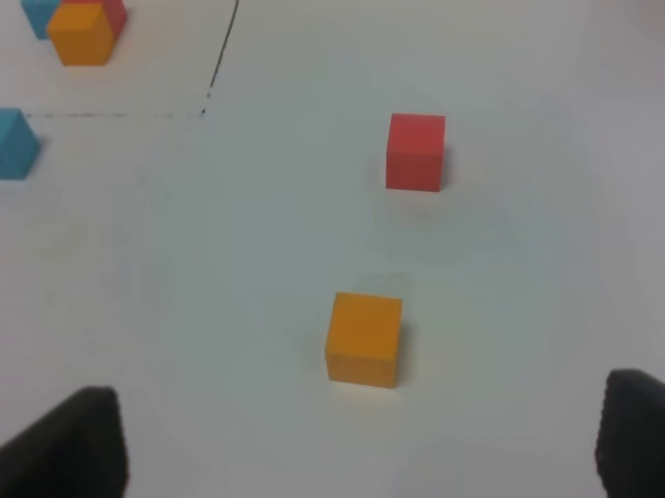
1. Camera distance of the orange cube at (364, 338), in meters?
The camera is 0.356 meters from the orange cube at (364, 338).
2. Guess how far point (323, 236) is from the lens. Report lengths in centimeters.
About 44.8 centimeters from the camera.
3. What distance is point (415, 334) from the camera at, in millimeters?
About 399 millimeters.
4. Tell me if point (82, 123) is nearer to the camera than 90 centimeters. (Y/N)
Y
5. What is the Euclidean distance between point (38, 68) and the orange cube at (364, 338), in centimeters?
Roughly 40.5 centimeters in a straight line.
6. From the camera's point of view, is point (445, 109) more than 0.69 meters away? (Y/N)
N
